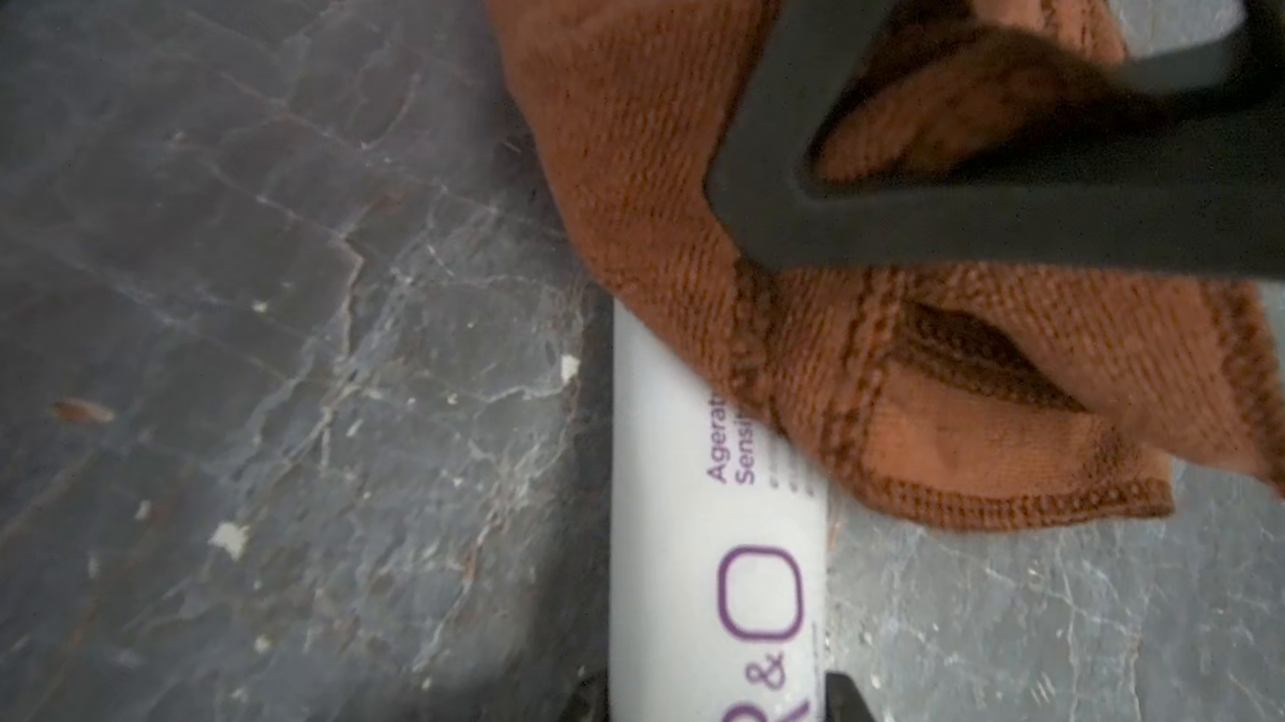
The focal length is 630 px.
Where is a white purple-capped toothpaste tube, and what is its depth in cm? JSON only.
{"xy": [715, 625], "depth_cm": 8.2}
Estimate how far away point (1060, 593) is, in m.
0.14
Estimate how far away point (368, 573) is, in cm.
9.3
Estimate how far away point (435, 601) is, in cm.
9.5
